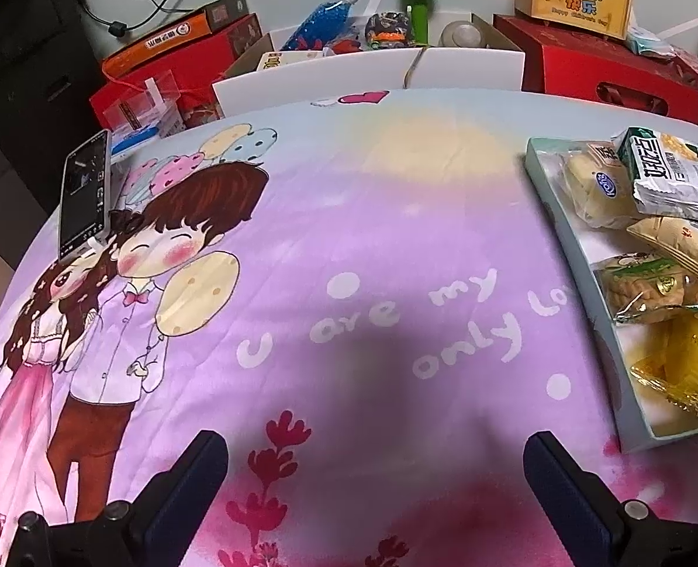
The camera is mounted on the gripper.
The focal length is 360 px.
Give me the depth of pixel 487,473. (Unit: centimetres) 13.4 cm
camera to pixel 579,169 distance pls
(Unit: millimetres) 194 mm
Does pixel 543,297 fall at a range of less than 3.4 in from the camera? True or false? false
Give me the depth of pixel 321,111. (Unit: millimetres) 356 mm
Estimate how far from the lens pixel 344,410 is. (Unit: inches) 6.5 in
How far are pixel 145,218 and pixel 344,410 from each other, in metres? 0.262 m
